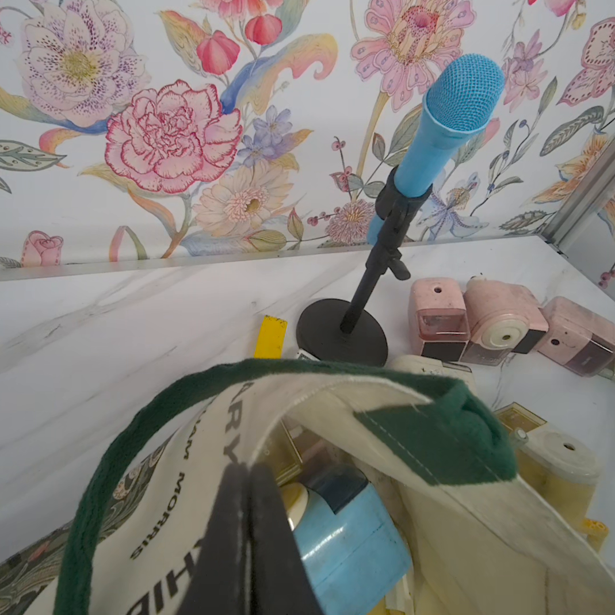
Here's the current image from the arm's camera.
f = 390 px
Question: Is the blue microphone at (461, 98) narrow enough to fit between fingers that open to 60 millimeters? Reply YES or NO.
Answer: YES

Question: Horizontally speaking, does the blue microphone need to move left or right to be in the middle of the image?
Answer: Left

